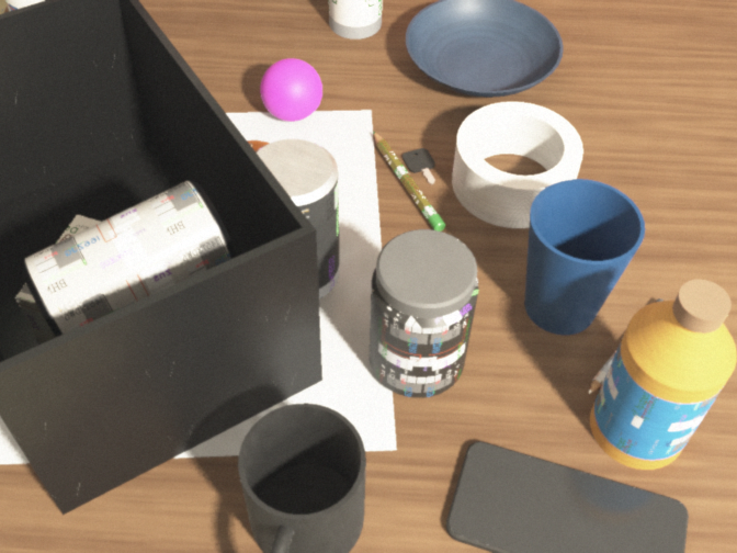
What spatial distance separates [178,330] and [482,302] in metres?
0.275

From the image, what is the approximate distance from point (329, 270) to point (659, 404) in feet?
0.859

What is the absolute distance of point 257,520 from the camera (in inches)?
20.94

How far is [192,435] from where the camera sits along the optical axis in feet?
1.990

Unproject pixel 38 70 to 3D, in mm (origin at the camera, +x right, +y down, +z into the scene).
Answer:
(-257, -160, 686)

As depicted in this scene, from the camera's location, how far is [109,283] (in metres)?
0.537

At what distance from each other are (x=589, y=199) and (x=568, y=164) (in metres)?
0.087

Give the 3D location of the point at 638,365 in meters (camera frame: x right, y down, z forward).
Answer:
(0.166, 0.055, 0.541)

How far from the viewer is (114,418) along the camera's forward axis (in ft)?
1.779

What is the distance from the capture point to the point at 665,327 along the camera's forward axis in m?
0.531

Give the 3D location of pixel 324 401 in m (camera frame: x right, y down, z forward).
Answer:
(-0.032, 0.091, 0.644)

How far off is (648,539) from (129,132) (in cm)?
53.3

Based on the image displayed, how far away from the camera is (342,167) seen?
792 millimetres

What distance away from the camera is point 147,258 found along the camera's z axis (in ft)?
1.780

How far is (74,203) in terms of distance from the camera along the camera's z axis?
75.5cm

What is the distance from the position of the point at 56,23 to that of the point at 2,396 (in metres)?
0.324

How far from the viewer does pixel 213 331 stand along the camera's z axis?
21.08 inches
